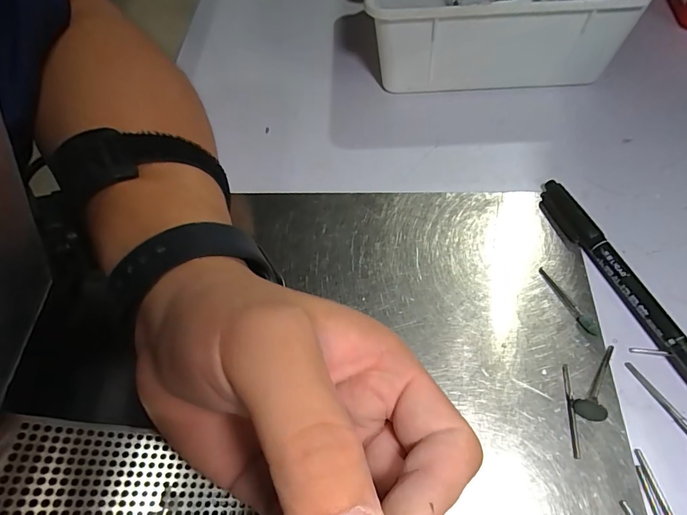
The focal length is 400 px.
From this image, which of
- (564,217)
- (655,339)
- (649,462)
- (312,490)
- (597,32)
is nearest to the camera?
(312,490)

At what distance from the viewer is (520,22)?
0.806 ft

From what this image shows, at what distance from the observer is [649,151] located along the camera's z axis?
25.4cm

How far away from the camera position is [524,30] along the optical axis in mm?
251

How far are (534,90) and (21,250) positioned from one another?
312 mm

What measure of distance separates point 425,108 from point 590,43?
0.360ft

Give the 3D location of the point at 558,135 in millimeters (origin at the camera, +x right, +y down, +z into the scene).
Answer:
(145, -81, 268)

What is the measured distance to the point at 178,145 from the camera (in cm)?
21.2

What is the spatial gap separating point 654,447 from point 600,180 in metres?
0.158

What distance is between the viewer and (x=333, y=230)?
248mm

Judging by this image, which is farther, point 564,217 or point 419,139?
point 419,139

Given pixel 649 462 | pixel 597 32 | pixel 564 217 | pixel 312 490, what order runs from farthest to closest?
pixel 597 32
pixel 564 217
pixel 649 462
pixel 312 490

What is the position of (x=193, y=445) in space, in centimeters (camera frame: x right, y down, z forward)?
(-5.2, 6.7, 14.2)

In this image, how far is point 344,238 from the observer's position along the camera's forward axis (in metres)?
0.242

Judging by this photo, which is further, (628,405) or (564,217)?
(564,217)

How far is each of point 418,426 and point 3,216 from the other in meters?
0.177

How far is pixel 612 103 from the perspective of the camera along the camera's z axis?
27.3cm

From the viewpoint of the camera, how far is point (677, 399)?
17.6cm

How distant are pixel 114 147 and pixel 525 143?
0.779ft

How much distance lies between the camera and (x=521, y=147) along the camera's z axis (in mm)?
267

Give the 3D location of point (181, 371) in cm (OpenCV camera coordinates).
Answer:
(-4.6, 3.3, 11.7)

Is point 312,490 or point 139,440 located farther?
point 139,440

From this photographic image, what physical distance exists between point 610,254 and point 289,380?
0.192 metres
